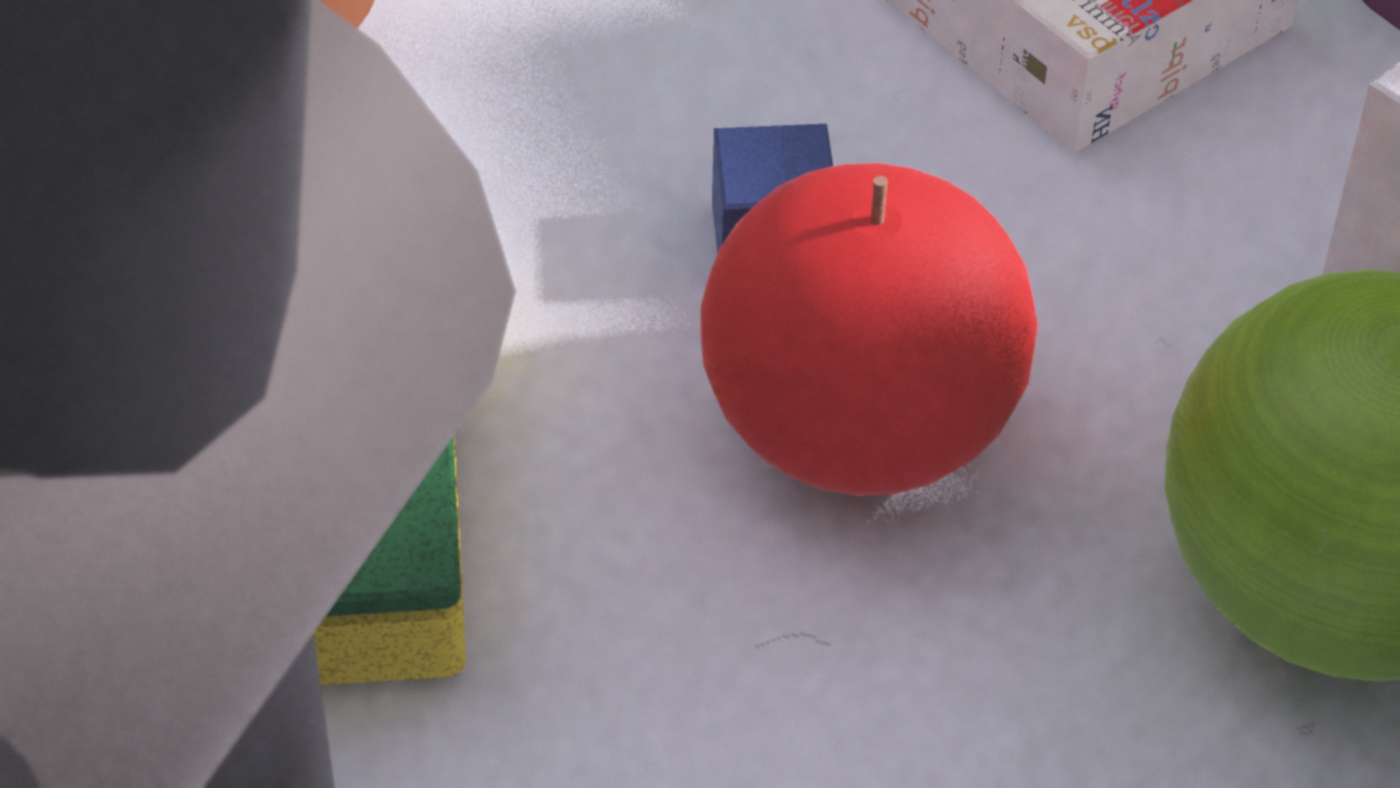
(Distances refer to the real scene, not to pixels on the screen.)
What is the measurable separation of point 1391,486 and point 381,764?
0.18 meters

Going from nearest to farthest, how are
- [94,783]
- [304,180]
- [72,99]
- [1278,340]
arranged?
[72,99] < [94,783] < [304,180] < [1278,340]

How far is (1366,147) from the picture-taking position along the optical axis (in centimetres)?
58.1

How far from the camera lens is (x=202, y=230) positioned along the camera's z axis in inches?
11.51

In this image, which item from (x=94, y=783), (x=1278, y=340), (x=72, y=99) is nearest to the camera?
(x=72, y=99)

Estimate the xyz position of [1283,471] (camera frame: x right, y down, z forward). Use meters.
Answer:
(0.100, 0.013, 0.517)

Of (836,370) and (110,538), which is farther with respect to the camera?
(836,370)

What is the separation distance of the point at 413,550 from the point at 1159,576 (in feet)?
0.47

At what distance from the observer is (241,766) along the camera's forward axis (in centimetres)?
37.1

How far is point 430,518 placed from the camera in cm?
54.5

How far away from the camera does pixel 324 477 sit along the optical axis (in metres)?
0.34

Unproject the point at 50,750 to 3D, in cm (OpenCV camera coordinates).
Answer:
(-6.5, 3.6, 30.4)

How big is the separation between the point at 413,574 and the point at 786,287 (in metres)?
0.09

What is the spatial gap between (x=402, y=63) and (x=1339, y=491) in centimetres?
24.8

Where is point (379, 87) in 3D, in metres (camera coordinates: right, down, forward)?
(-0.037, -0.035, 0.347)

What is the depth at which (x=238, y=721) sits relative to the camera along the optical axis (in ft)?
1.13

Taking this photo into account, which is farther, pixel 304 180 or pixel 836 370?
pixel 836 370

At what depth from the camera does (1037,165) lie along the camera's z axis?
0.65 meters

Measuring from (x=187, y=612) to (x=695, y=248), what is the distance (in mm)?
318

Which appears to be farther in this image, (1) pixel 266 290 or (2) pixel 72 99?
(1) pixel 266 290

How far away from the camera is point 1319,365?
0.52m

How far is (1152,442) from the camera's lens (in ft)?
1.96

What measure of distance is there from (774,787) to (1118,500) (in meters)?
0.10
